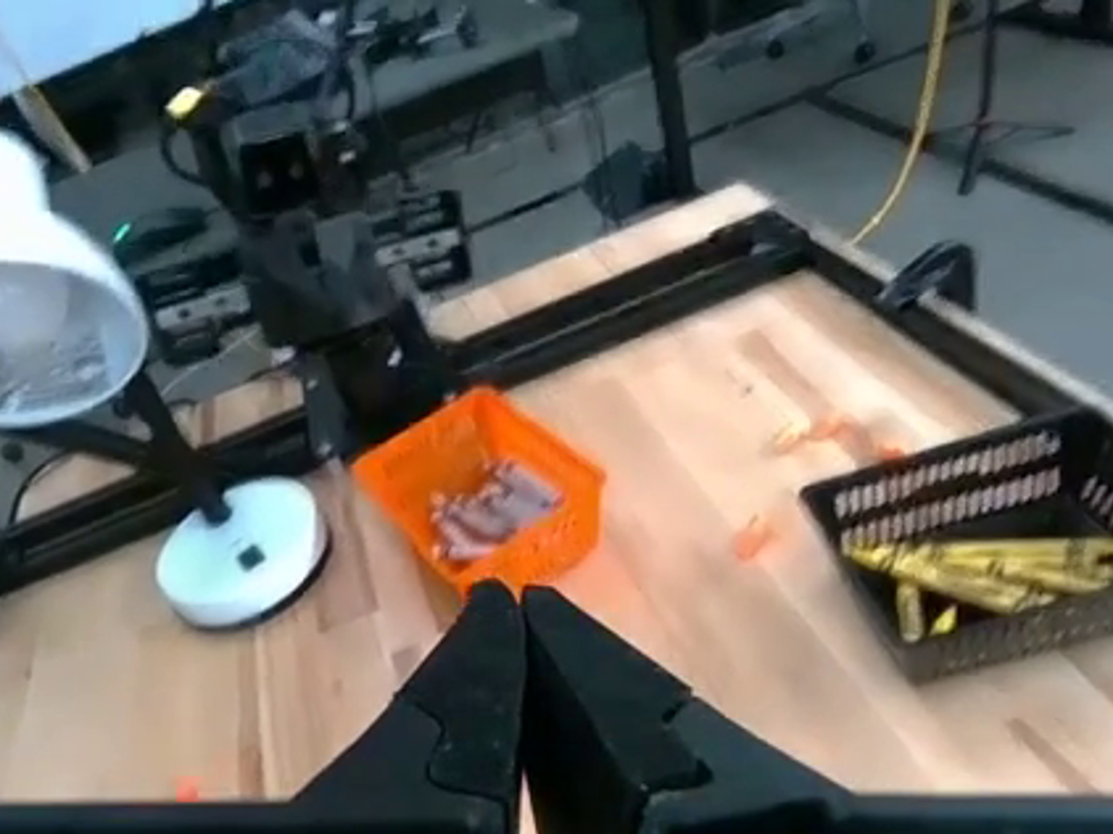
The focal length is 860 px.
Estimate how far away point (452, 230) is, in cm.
48.9
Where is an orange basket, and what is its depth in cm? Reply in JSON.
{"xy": [473, 434], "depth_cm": 61.6}
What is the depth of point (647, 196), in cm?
278.6
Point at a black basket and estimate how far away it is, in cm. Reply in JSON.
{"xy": [1053, 476], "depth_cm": 45.0}
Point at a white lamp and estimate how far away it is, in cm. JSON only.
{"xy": [3, 344], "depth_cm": 44.7}
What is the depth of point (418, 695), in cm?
7.4
